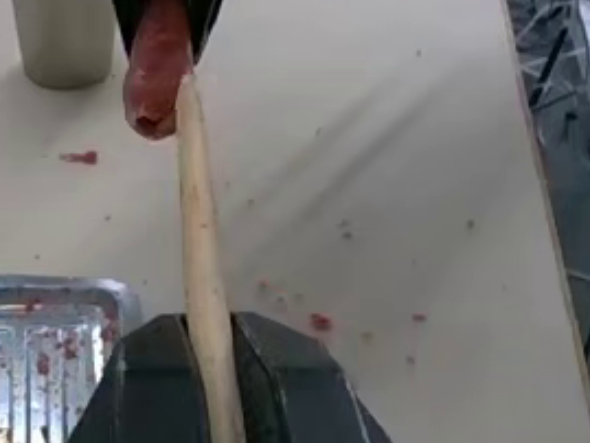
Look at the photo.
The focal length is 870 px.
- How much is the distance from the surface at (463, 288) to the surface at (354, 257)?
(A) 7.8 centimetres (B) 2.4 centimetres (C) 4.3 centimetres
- (C)
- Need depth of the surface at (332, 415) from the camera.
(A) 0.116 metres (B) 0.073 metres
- (B)
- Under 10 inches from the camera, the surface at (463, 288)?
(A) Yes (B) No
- (B)
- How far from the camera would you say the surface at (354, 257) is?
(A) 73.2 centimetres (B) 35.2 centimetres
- (B)
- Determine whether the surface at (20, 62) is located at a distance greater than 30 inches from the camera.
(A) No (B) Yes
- (A)
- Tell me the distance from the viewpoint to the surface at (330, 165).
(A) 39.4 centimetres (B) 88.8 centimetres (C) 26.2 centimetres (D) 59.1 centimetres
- (A)
